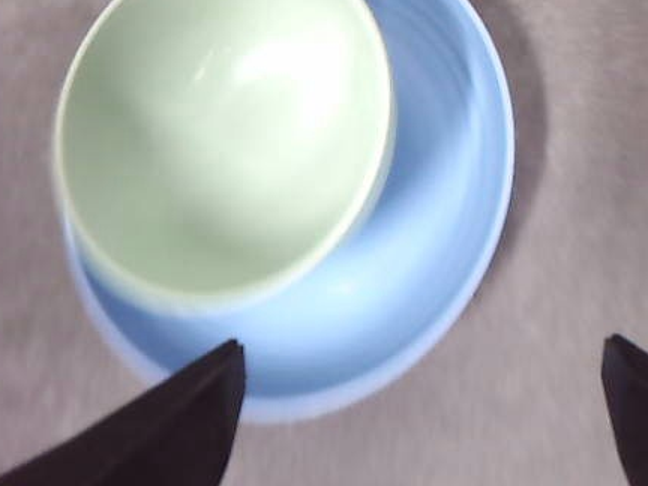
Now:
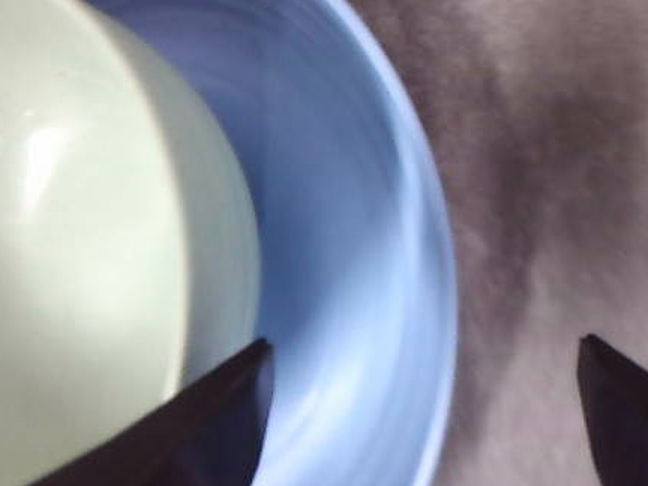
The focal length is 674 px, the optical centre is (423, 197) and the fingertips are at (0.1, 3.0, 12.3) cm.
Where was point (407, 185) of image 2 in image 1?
[476, 95]
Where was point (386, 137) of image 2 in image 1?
[462, 67]
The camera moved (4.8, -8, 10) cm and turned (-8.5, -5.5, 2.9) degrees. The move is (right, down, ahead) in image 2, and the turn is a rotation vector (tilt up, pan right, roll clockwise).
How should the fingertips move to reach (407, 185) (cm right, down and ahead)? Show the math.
Match in image 1: (476, 95)
Lens distortion: small
With the camera's turn undone = (476, 95) rotated by (8.5, 5.5, -2.9) degrees = (537, -17)
Parallax in y = -17 - 185 = -202 px
Pixels from centre = -17 - 197 = -214 px
Depth = (focal length · move down - pixels from centre · move ahead) / parallax = (674 · (-8) - (-214) · 10) / (-202) = (-5392 - (-2140)) / (-202) = -3252 / (-202) = 16.1 cm
Right of the camera = (x - centre x) · depth / focal length = (407 - 423) · 16.1 / 674 = -0.4 cm
Down from the camera = (y - centre y) · depth / focal length = (185 - 197) · 16.1 / 674 = -0.3 cm
From the fingertips = (right, down, depth) - fingertips = (-0.4, -0.3, 16.1) - (0.1, 3.0, 12.3) = (-0.5, -3.3, 3.8) cm
Between the fingers? no
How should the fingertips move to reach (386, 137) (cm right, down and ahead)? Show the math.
Match in image 1: (462, 67)
Lens distortion: small
With the camera's turn undone = (462, 67) rotated by (8.5, 5.5, -2.9) degrees = (521, -46)
Parallax in y = -46 - 137 = -183 px
Pixels from centre = -46 - 197 = -243 px
Depth = (focal length · move down - pixels from centre · move ahead) / parallax = (674 · (-8) - (-243) · 10) / (-183) = (-5392 - (-2430)) / (-183) = -2962 / (-183) = 16.2 cm
Right of the camera = (x - centre x) · depth / focal length = (386 - 423) · 16.2 / 674 = -0.9 cm
Down from the camera = (y - centre y) · depth / focal length = (137 - 197) · 16.2 / 674 = -1.4 cm
From the fingertips = (right, down, depth) - fingertips = (-0.9, -1.4, 16.2) - (0.1, 3.0, 12.3) = (-1.0, -4.4, 3.9) cm
Between the fingers? no
